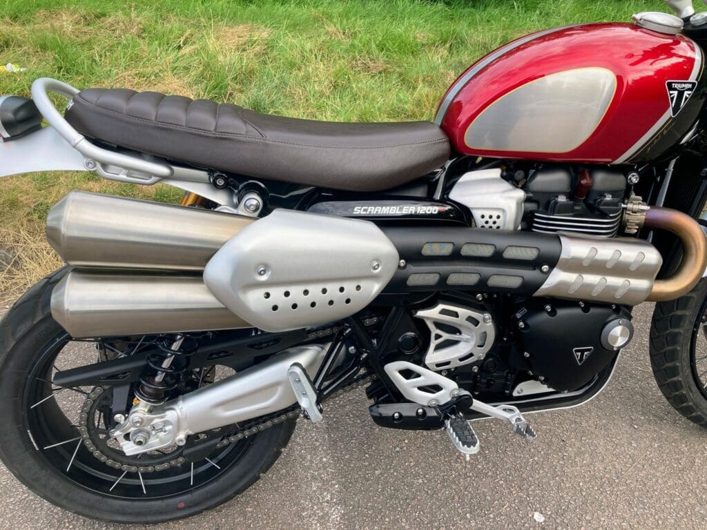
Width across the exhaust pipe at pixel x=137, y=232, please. 11 cm
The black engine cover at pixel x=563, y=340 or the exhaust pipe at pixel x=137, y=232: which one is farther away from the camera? The black engine cover
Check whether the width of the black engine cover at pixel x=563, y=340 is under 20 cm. No
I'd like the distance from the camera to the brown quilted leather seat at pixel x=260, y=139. 140 cm
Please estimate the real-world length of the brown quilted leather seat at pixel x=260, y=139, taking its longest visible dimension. 70 cm
